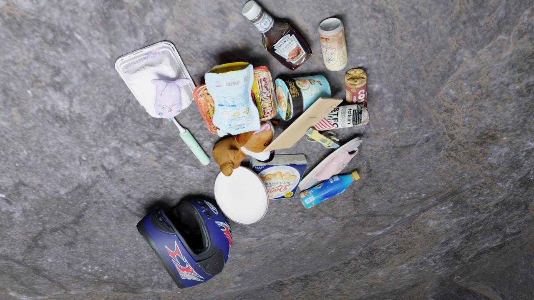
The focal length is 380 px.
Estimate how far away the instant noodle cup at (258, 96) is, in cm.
93.2
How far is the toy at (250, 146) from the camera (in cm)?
104.4
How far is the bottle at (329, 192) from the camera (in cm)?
134.9
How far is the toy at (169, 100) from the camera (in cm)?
83.6
